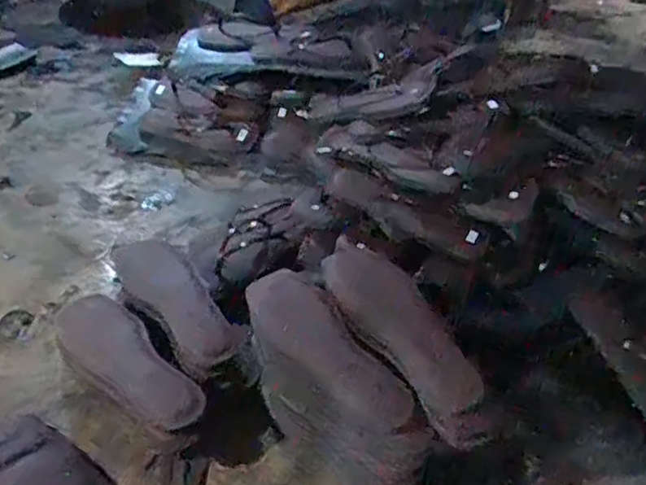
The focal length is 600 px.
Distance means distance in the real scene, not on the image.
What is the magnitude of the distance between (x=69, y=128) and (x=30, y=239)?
14.76 inches

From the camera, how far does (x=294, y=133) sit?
46.80 inches

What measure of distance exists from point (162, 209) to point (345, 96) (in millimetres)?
413

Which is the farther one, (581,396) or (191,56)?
(191,56)

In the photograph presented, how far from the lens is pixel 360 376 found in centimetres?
72.7

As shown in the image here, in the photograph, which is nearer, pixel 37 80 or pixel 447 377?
pixel 447 377

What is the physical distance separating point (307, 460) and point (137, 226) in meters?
0.519

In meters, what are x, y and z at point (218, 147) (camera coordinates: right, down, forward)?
(-0.208, -0.188, 1.193)

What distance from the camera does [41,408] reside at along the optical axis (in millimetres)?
722

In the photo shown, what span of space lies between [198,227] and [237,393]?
1.272 ft

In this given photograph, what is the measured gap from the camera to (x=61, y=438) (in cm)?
66.8

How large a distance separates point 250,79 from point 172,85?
16.6 cm

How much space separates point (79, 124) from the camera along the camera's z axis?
129.0cm

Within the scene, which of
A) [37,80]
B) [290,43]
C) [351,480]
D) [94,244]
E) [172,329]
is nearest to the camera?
[351,480]

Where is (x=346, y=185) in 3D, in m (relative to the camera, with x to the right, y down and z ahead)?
(0.036, -0.088, 0.933)

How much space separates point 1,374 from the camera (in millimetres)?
761

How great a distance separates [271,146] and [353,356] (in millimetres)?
586

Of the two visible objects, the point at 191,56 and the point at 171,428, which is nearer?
the point at 171,428

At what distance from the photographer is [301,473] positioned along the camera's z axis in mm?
685

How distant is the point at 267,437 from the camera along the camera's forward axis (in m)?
0.698

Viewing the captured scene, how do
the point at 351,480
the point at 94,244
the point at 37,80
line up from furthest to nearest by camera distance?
the point at 37,80 → the point at 94,244 → the point at 351,480

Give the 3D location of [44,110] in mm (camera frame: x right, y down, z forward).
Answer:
(-615, -292, 1326)

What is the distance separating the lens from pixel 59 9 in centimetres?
183.1
